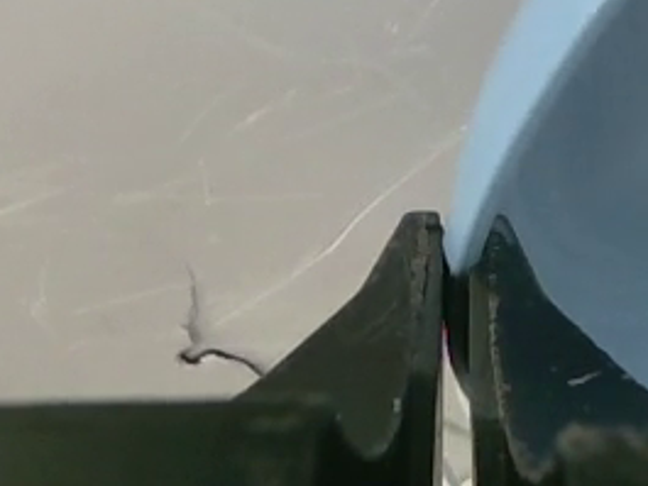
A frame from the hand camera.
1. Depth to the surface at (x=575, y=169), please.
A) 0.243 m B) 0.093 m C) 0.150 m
C
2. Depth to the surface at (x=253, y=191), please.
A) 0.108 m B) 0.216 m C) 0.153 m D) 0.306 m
D
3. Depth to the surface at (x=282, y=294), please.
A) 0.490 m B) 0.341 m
B
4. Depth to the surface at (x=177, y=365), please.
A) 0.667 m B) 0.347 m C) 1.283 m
B
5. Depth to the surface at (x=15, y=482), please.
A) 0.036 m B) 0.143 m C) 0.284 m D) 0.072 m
A
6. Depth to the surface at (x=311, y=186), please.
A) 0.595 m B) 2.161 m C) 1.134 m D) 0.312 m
D
